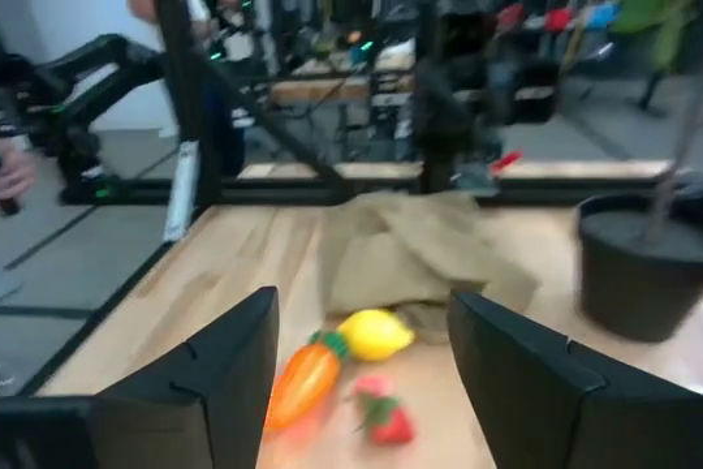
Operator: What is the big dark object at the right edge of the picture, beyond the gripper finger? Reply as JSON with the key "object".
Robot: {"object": "plant pot"}
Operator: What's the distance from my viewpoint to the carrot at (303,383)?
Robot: 12.3 in
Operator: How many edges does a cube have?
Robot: 12
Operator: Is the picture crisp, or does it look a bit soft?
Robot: Soft and blurry
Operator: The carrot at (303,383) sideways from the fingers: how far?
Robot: 1.3 in left
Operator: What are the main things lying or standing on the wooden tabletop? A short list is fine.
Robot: Toy-like carrot, lemon and strawberry, a tan cloth, a dark plant pot
